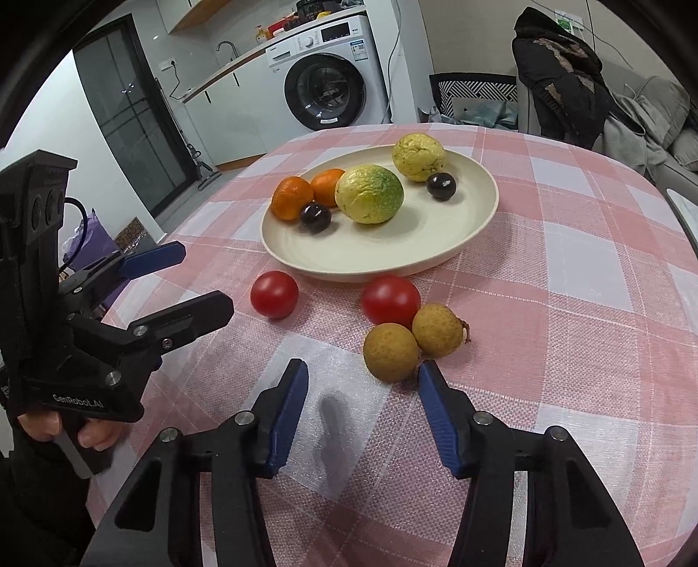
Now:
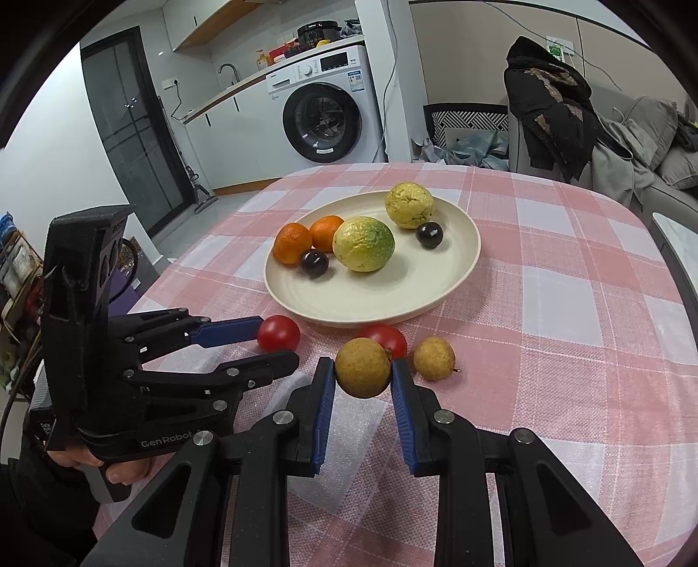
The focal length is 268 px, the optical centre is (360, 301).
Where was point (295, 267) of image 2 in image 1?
[296, 223]
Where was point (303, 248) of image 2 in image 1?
[303, 202]
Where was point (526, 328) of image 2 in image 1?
[552, 286]
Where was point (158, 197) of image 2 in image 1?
[160, 177]
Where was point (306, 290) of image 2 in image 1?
[307, 246]
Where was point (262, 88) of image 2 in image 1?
[262, 62]
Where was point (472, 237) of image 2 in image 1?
[488, 189]
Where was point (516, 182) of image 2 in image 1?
[529, 142]
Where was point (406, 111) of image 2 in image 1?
[412, 80]
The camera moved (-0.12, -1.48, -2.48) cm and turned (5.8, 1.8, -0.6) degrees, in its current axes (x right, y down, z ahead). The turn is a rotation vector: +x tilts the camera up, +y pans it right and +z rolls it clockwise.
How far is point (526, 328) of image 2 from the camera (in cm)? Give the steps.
Same point in image 1: (552, 286)
Lens distortion: too large to triangulate
Estimated depth ≈ 18.2 cm
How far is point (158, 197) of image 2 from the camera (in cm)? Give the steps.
Same point in image 1: (160, 177)
Lens distortion: too large to triangulate
Estimated depth ≈ 185.2 cm
